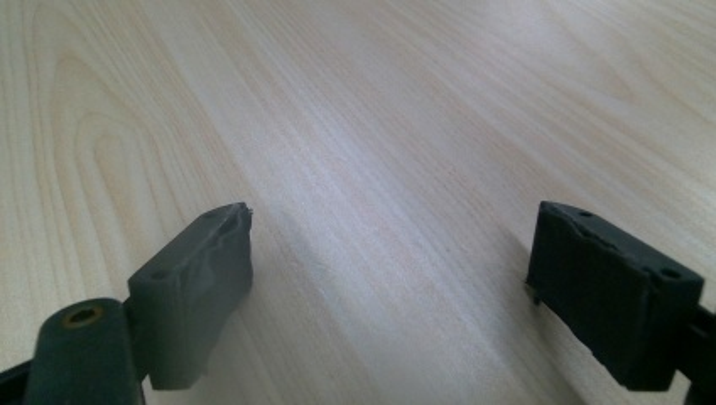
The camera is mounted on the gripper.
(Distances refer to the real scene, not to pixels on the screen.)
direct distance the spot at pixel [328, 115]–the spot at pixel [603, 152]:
95 millimeters.
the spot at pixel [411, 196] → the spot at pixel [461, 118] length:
38 millimeters.
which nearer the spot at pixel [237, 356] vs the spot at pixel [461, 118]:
The spot at pixel [237, 356].
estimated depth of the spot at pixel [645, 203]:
114 millimeters.
